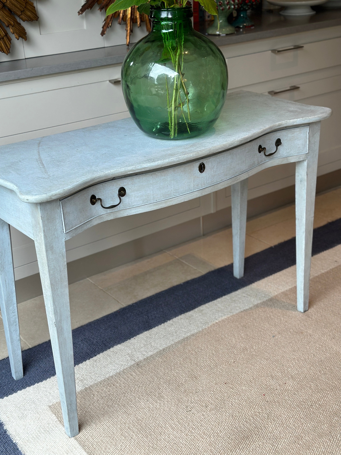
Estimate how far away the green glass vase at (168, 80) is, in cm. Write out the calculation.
Opposite edges: (174, 7), (174, 139)
Actual span: about 32.4 cm
Apparent span = 139 - 7 = 132 px
Focal length: about 480 px
Distance = focal length * actual span / apparent span = 480 * 32.4 / 132 = 117.8 cm
